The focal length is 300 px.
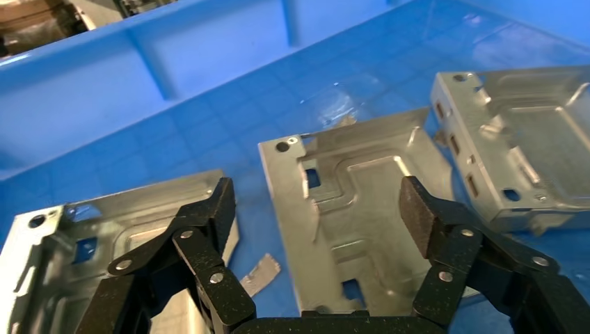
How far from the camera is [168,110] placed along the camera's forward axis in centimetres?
32.6

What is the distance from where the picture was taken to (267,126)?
0.30 metres

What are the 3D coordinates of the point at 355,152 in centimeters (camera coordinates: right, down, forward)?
(4.8, -1.5, 24.5)

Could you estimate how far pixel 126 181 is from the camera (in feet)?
0.89

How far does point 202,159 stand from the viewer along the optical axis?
0.28 meters

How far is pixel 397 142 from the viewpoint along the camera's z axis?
245 mm

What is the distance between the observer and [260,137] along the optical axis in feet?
0.95

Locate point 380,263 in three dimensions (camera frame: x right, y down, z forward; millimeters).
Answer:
(55, 60, 195)

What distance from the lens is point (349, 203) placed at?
22.1cm

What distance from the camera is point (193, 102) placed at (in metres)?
0.33

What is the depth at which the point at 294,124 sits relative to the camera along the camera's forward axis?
29.3 centimetres
